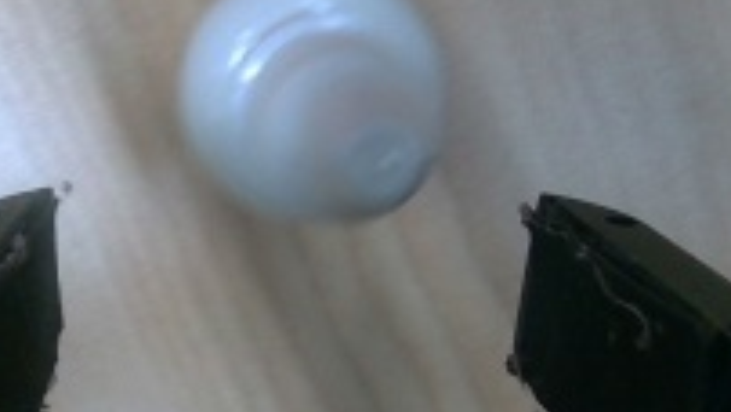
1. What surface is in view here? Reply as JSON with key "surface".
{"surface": "light wood-grain"}
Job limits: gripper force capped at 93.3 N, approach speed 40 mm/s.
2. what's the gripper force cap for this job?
93.3 N
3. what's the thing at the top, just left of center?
shiny whitish rounded object
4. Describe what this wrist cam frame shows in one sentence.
A blurry, shiny, whitish rounded object sits on a pale wood-grain surface, with two dark gripper fingers at the left and right edges.
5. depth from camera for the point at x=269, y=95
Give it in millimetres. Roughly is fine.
About 127 millimeters from the camera.
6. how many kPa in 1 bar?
1 bar is 100 kPa.
